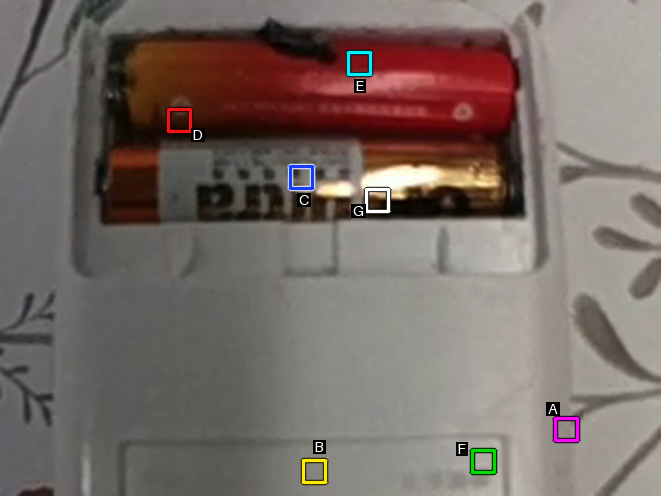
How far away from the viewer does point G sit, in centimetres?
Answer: 9.1 centimetres
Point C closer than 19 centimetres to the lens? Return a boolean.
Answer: true
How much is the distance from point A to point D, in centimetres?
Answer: 5.2 centimetres
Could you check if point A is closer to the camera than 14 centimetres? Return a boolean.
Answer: true
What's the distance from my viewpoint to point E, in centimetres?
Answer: 9.4 centimetres
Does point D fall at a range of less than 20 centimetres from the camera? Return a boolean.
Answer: true
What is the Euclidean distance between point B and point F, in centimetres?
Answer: 1.7 centimetres
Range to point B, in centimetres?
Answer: 8.2 centimetres
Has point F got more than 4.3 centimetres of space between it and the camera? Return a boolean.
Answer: true
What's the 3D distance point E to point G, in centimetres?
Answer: 1.5 centimetres
